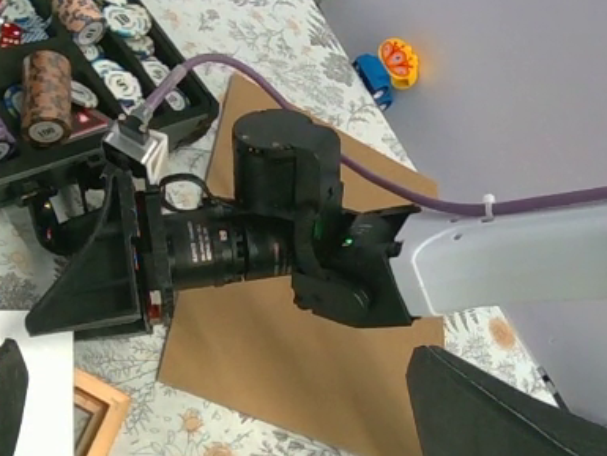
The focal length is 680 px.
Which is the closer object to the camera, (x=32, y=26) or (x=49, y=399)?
(x=49, y=399)

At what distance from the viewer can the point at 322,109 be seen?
0.867 meters

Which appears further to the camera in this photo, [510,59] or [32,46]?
[510,59]

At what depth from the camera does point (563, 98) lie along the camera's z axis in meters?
0.841

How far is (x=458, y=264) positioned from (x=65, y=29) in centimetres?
42.6

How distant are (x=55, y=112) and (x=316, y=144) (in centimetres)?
22.3

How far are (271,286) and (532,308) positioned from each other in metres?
0.407

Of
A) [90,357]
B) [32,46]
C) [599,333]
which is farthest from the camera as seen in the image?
[599,333]

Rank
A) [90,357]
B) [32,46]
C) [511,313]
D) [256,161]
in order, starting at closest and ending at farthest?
[256,161] → [90,357] → [32,46] → [511,313]

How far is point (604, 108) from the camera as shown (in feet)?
2.662

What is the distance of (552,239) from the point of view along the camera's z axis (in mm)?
389

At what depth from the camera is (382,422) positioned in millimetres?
643

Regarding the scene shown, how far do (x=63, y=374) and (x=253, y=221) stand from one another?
0.179 m

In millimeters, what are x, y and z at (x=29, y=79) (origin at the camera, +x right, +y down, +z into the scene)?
(-222, -120, 531)

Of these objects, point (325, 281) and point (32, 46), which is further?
point (32, 46)

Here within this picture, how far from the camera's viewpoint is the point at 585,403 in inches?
34.29

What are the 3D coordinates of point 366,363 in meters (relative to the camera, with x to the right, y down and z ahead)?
(0.060, 0.134, 0.673)

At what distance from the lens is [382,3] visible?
99.7 centimetres

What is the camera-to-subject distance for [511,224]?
1.331ft

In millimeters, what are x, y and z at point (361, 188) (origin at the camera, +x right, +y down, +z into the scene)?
(66, -45, 817)

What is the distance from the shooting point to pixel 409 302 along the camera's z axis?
44.2cm

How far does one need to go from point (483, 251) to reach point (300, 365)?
10.42 inches

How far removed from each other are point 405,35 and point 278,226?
592 mm
